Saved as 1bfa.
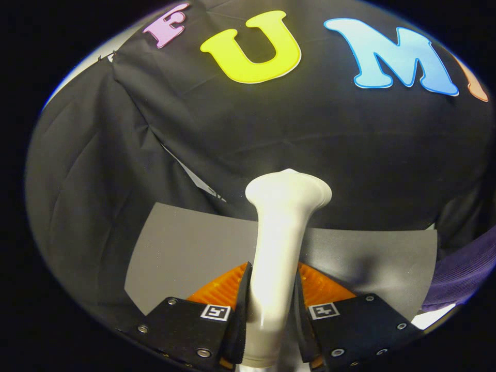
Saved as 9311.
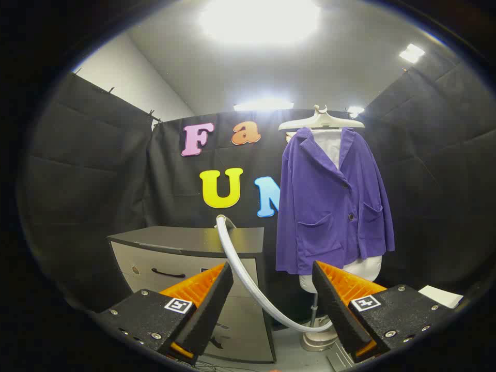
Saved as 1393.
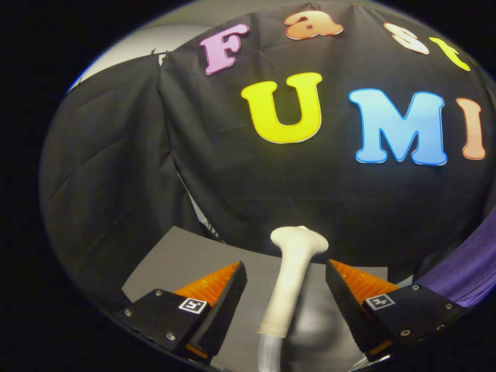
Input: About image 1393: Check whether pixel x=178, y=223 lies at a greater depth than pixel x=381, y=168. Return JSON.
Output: {"answer": true}
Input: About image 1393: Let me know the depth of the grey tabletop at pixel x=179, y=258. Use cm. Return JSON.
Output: {"answer_cm": 36.3}
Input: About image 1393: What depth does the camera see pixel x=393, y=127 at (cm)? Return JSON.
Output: {"answer_cm": 36.9}
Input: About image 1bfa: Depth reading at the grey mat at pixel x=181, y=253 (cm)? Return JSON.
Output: {"answer_cm": 25.8}
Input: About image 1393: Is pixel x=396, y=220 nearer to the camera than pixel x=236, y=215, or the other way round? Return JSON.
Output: {"answer": "pixel x=396, y=220"}
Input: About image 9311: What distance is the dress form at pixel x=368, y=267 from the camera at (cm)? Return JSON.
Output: {"answer_cm": 43.9}
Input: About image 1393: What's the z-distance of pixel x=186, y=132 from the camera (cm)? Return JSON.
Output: {"answer_cm": 77.3}
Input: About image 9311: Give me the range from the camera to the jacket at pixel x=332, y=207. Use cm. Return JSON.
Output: {"answer_cm": 52.6}
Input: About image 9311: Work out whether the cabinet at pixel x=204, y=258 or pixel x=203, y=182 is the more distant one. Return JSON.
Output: {"answer": "pixel x=203, y=182"}
